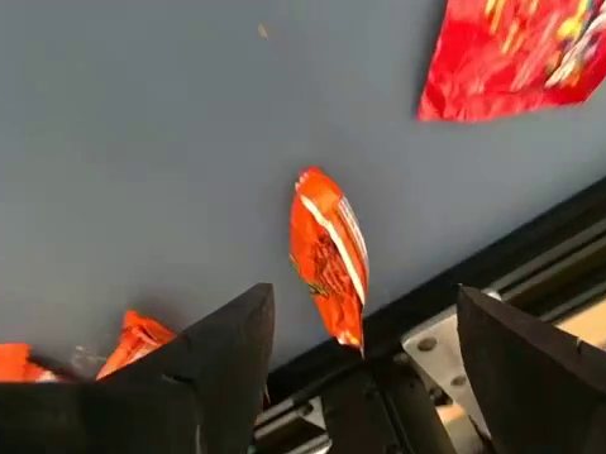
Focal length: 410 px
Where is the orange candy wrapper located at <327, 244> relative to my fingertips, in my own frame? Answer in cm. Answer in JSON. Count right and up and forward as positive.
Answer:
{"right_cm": -1.2, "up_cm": 0.1, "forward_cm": 3.6}
